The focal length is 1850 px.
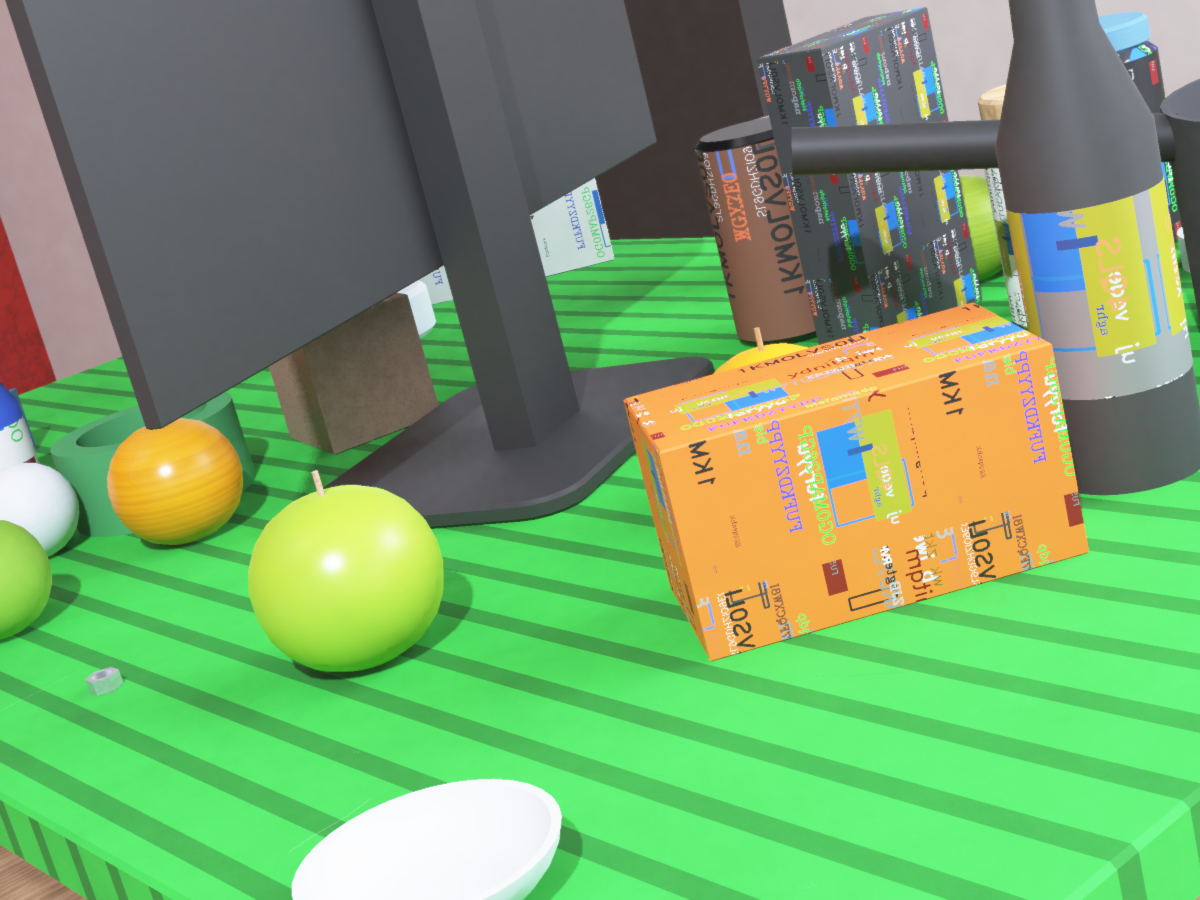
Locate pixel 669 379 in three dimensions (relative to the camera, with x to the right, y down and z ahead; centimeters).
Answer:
(3.8, -3.9, 101.4)

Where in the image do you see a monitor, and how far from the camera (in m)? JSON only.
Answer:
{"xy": [348, 200], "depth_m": 0.868}

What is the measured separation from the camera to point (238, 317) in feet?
2.583

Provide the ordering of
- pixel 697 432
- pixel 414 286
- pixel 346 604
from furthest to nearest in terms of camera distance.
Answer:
1. pixel 414 286
2. pixel 346 604
3. pixel 697 432

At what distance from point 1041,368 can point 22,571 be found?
0.491m

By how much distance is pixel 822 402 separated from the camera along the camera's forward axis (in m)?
0.652

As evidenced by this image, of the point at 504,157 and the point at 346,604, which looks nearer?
the point at 346,604

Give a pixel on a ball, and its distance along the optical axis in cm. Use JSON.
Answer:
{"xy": [39, 503], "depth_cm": 99.0}

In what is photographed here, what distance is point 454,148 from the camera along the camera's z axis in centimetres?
90.9

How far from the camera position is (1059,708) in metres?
0.571

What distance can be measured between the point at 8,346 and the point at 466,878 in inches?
190.39

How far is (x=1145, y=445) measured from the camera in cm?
71.6

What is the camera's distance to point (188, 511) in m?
0.946

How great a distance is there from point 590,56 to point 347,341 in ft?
0.741

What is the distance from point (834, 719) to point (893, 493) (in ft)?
0.320

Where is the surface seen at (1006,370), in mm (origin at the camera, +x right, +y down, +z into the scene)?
(144, -28, 654)

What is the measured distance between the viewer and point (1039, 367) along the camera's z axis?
656 mm

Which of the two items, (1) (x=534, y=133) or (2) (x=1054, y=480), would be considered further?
(1) (x=534, y=133)

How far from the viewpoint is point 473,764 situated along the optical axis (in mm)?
634
